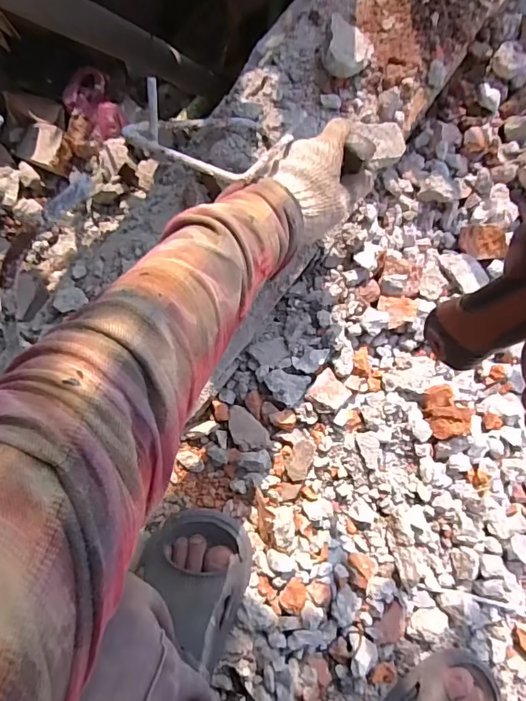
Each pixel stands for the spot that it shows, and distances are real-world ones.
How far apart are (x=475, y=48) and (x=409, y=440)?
506mm

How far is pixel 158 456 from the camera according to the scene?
20.7cm

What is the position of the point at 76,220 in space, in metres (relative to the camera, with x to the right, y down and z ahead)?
(-0.409, -0.286, 1.045)

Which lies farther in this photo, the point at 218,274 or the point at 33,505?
the point at 218,274

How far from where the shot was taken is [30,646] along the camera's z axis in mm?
127

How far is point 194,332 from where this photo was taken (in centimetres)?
24.2

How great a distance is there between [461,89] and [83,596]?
70.3 centimetres

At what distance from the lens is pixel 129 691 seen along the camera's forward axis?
16.8 centimetres

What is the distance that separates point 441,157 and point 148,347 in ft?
1.805

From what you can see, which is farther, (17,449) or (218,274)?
(218,274)

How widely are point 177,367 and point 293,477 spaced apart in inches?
13.09

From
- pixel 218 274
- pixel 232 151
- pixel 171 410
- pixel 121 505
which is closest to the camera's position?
pixel 121 505

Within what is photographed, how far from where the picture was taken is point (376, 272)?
55.0 centimetres

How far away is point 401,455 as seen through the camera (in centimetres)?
54.2

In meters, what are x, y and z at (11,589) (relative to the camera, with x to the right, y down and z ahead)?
(-0.068, 0.065, 0.130)

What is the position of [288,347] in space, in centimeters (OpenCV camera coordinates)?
(3.0, -0.3, 54.1)

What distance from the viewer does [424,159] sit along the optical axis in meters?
0.612

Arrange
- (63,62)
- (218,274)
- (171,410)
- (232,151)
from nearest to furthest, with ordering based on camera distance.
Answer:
(171,410) < (218,274) < (232,151) < (63,62)

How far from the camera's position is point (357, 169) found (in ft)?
1.321

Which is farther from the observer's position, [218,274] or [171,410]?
[218,274]

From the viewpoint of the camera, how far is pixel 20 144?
1095 millimetres

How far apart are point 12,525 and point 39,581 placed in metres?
0.018

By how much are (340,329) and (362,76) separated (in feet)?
0.965
